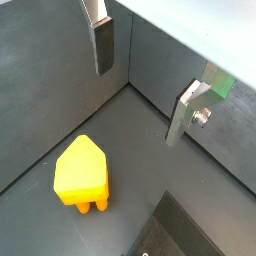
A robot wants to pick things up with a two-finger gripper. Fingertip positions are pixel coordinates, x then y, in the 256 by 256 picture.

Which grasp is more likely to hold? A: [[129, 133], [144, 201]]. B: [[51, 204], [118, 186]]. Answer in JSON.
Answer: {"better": "B", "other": "misses"}

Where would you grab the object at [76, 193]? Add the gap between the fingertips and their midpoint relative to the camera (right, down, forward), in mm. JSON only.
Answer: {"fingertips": [[51, 195], [110, 157]], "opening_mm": 90, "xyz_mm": [-60, 50, 224]}

